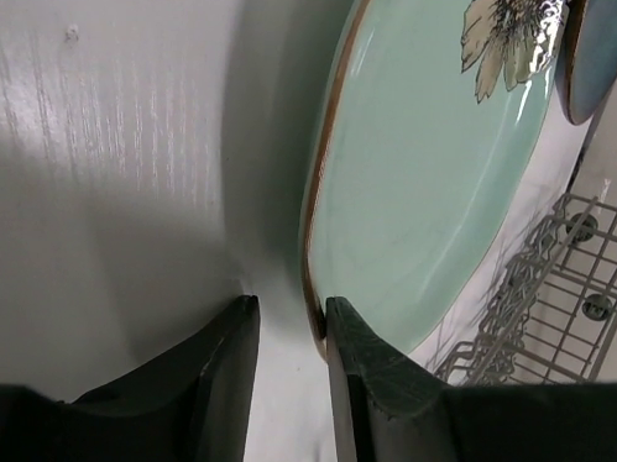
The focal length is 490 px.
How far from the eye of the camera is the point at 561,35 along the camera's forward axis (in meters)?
0.233

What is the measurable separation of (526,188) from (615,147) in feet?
0.796

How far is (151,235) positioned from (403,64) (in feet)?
0.331

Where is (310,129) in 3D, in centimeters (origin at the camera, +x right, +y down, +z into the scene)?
(0.1, -3.0, 14.3)

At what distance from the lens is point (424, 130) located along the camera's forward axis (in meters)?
0.190

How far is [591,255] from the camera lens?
54.2 cm

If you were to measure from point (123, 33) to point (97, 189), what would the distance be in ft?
0.098

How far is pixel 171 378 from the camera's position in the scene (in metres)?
0.080

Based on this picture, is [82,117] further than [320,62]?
No

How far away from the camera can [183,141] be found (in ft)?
0.356

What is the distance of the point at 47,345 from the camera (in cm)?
10.0

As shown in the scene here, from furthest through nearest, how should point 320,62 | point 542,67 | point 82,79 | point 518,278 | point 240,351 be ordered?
point 518,278
point 542,67
point 320,62
point 240,351
point 82,79

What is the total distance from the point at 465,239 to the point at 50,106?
0.225m

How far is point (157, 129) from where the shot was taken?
4.02 inches

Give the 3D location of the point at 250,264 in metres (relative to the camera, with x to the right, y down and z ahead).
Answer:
(-0.017, 0.010, 0.144)

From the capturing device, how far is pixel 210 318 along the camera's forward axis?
5.43 inches

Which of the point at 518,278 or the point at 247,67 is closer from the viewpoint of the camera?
the point at 247,67

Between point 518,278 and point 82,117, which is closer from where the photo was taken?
point 82,117

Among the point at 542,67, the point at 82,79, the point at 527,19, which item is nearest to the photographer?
the point at 82,79

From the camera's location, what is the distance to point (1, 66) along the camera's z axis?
7.6 cm

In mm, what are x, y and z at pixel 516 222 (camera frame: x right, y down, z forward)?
(174, -7, 404)

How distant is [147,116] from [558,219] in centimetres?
49.8
